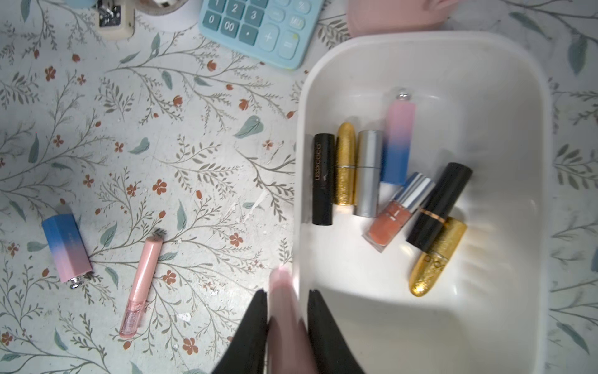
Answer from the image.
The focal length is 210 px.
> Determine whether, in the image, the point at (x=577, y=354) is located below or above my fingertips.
below
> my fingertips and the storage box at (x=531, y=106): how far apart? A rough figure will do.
20 centimeters
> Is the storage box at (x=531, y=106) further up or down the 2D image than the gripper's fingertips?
up
